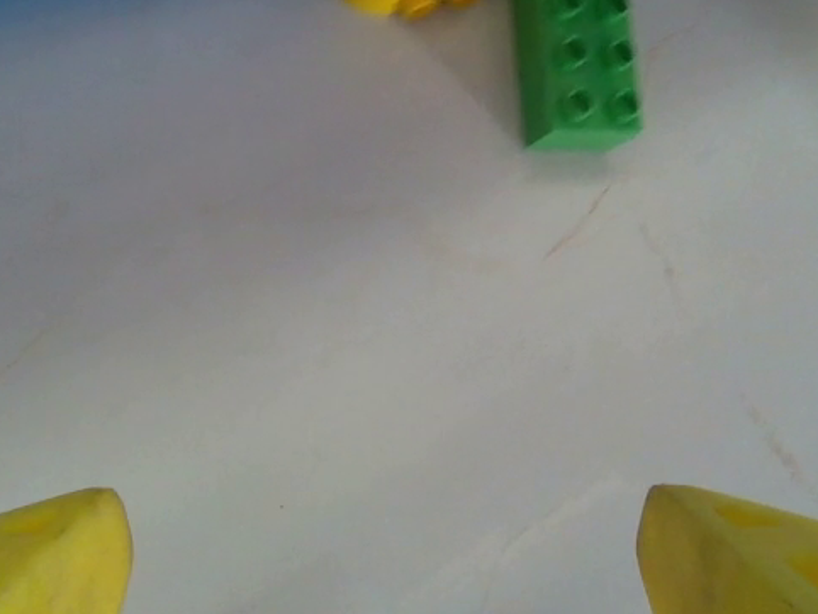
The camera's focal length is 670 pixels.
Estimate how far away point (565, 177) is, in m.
0.218
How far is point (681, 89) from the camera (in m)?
0.233
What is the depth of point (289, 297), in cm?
19.2
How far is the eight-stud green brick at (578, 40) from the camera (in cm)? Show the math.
True span ≈ 3.4 cm
Edges: (516, 47), (629, 36)
Span in the image = √((629 - 516)² + (47 - 36)²) = 114 px
Depth = focal length × true span / span in the image = 670 × 3.4 / 114 = 20.0 cm
